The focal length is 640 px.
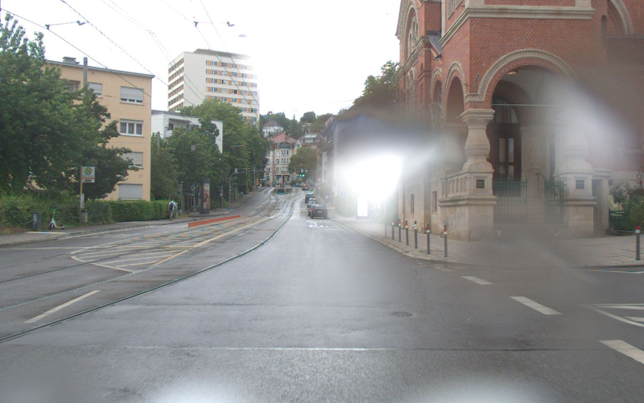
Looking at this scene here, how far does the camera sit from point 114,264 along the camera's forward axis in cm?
1508

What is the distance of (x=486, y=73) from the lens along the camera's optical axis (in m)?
22.9

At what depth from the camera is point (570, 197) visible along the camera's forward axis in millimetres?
22892

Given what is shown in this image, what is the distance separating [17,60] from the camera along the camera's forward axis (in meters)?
34.4

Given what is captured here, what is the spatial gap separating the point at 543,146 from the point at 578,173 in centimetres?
457

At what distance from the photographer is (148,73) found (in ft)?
191

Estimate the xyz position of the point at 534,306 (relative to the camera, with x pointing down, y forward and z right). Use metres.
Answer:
(1.34, 8.58, 2.85)

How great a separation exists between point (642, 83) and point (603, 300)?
21.5m

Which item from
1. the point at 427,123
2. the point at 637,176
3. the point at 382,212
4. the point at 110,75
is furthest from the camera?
the point at 110,75

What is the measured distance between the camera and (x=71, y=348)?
6486 millimetres

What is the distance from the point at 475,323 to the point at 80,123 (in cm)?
3583

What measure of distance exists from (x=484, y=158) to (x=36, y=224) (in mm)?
21905

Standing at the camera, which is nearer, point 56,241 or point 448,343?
point 448,343

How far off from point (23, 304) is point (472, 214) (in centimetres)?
1673

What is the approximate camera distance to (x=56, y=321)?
788cm

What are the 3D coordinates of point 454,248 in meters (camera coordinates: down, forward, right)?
(1.37, 19.50, 4.04)

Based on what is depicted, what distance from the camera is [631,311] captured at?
8312mm

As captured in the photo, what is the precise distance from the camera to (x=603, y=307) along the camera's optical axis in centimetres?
861

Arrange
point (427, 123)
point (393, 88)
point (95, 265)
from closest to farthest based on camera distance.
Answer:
1. point (95, 265)
2. point (427, 123)
3. point (393, 88)

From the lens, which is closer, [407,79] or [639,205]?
[639,205]

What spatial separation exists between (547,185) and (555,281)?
12929 mm

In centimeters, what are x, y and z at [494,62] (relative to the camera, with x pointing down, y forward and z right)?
(-477, 2295, 621)

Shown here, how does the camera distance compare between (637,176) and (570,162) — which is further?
(637,176)
